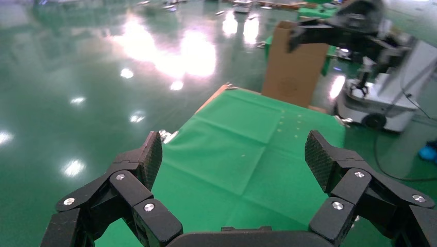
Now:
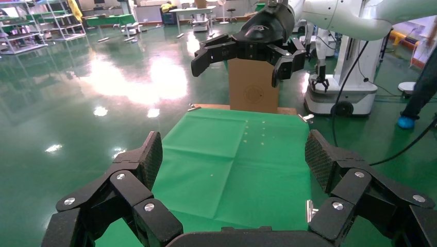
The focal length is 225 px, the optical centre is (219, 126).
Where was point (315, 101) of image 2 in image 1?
[347, 107]
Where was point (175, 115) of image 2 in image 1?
[204, 91]
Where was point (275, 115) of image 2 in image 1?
[312, 111]
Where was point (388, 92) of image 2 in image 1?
[425, 113]
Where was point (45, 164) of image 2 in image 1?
[73, 113]
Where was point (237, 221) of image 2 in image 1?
[264, 204]
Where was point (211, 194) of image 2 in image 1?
[241, 173]
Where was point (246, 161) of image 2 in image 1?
[278, 150]
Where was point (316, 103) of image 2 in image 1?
[348, 109]
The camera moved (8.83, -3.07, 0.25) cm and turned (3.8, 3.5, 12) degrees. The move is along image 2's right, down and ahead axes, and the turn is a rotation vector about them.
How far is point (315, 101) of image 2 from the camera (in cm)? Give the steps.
Same point in image 1: (347, 107)
Lens distortion: small
With the camera's turn undone = (347, 107) rotated by (-3.8, -3.5, -12) degrees = (324, 98)
Shift in x = 324 − 315 = 9 px, too small to triangulate
Depth by eye ≈ 221.3 cm
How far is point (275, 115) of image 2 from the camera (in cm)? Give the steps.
Same point in image 1: (312, 111)
Lens distortion: small
With the camera's turn undone = (312, 111) rotated by (-3.8, -3.5, -12) degrees = (293, 109)
Shift in x = 293 − 275 = 18 px
Pixels from centre = 293 − 219 = 74 px
Depth = (focal length × move right − pixels from centre × move ahead) ÷ shift = (225 × 8.83 − 74 × 0.25) ÷ 18 = (1986.75 − 18.5) ÷ 18 = 1968.25 ÷ 18 = 109.3 cm
